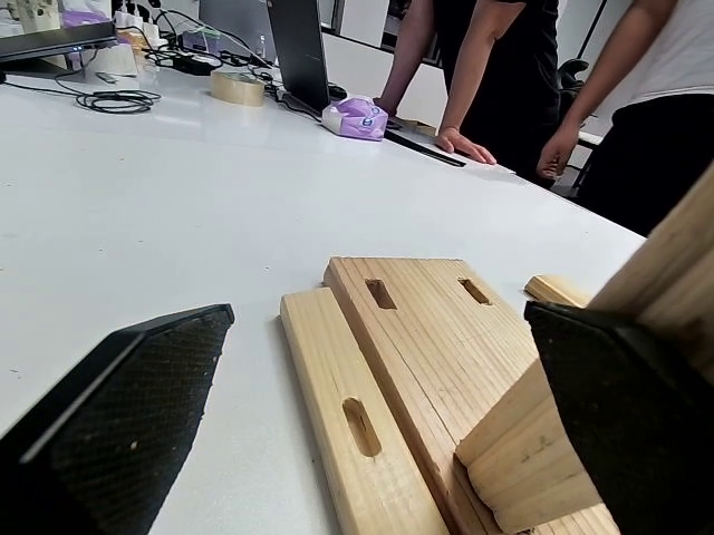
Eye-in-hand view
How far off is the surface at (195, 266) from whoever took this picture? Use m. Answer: 0.249 metres or so.
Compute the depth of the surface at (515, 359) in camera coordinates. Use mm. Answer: Around 220 millimetres.
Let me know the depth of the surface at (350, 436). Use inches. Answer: Its depth is about 5.8 inches.
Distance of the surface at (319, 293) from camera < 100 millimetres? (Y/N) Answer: N
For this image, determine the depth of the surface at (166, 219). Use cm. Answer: The depth is 29.3 centimetres.
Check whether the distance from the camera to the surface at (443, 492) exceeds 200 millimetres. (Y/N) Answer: N
